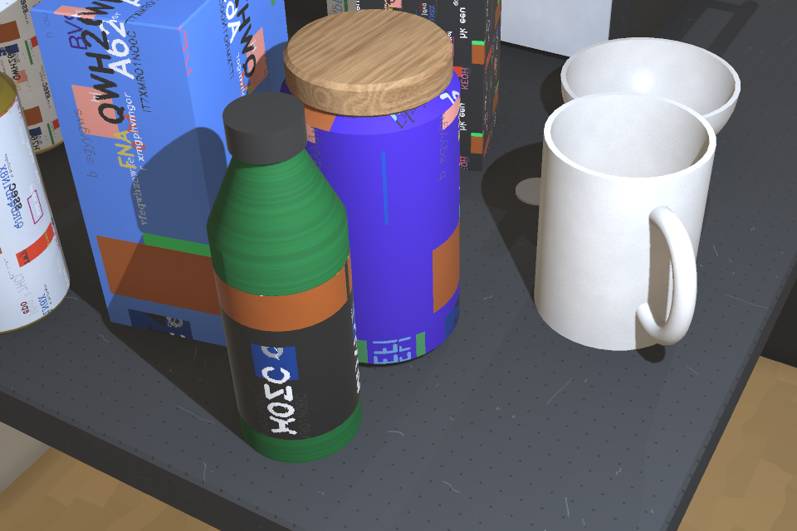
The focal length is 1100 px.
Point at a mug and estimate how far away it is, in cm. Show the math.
Pixel: (622, 219)
Edges: (610, 350), (634, 92)
Apparent size = sqrt((634 - 610)^2 + (350 - 92)^2) = 259 px
Physical size: about 12.4 cm
Depth = focal length * physical size / apparent size = 1100 * 12.4 / 259 = 52.7 cm
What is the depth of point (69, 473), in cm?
151.4
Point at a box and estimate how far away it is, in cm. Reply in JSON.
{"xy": [155, 138], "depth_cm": 47.0}
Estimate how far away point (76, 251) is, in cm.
60.4
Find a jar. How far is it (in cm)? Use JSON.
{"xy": [388, 168], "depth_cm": 45.0}
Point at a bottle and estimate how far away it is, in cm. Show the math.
Pixel: (285, 285)
Edges: (217, 288), (350, 265)
Apparent size = sqrt((350 - 217)^2 + (288 - 265)^2) = 135 px
Physical size: about 5.3 cm
Depth = focal length * physical size / apparent size = 1100 * 5.3 / 135 = 43.2 cm
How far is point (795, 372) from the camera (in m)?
1.623
